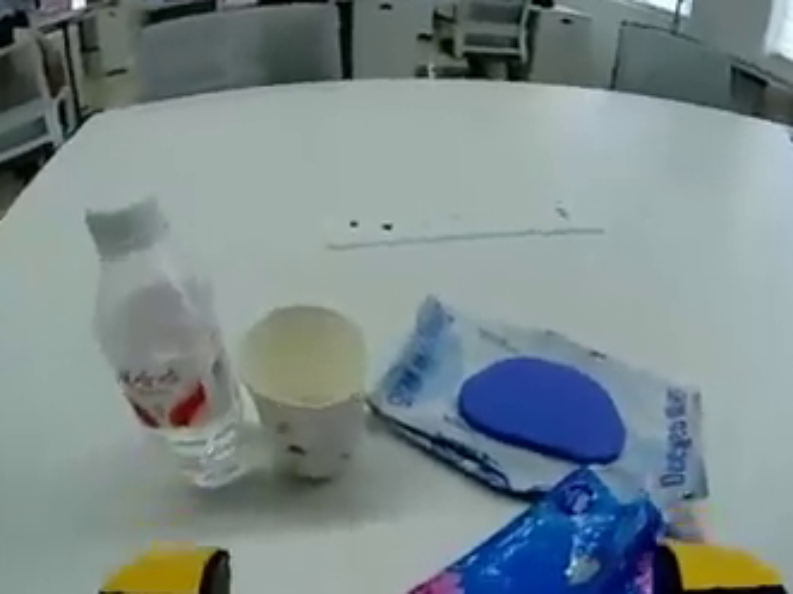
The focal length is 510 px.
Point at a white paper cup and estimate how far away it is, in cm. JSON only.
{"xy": [303, 389], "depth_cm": 25.5}
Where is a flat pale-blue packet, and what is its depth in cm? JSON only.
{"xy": [427, 377], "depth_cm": 32.6}
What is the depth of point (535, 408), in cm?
31.7
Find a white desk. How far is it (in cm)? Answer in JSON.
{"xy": [616, 202], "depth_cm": 58.3}
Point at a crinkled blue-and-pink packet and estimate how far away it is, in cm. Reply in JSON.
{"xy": [540, 576], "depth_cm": 22.1}
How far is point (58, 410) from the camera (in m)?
0.285
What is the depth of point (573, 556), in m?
0.226
